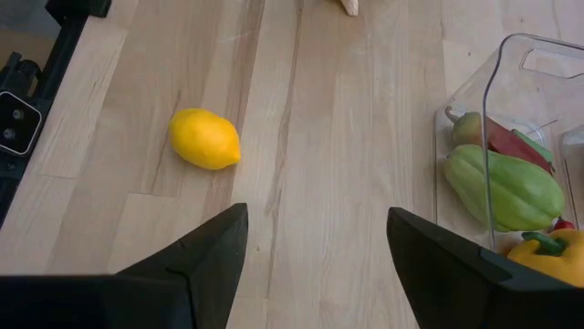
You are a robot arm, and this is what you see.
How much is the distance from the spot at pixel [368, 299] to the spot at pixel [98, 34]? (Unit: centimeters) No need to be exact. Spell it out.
Thirty-nine centimetres.
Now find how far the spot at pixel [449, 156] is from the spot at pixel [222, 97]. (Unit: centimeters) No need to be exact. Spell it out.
Twenty-five centimetres.
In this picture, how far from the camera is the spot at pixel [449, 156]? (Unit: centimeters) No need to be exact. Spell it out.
Thirty-two centimetres.
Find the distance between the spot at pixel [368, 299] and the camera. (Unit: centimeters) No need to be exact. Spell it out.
Twenty-eight centimetres.
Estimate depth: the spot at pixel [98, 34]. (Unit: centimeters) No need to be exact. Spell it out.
Thirty-one centimetres.
